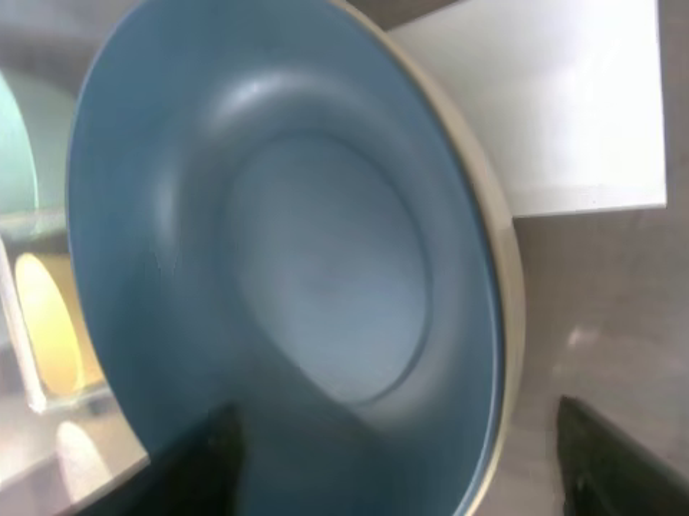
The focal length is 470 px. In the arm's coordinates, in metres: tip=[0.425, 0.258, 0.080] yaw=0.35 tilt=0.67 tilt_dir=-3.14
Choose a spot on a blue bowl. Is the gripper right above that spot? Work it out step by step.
Blue bowl: at (284, 267)
Going straight down, the gripper lands at: (534, 316)
Gap right in the image ≈ -0.114 m
Gap up in the image ≈ 0.003 m
Image right, in the arm's axes = (cos(yaw), sin(yaw)) = (cos(0.35), sin(0.35)) = (0.939, 0.343)
Image up, in the arm's axes = (-sin(yaw), cos(yaw)) = (-0.343, 0.939)
Move = gap right × image right + gap up × image up = -0.114 × (0.939, 0.343) + 0.003 × (-0.343, 0.939) = (-0.108, -0.036) m
Goal = tip + move = (0.425, 0.258) + (-0.108, -0.036) = (0.317, 0.222) m
Length of the move = √((-0.108)² + (-0.036)²) = 0.114 m
Lined up (within 0.02 m)? 0.114 ≥ 0.02, so no
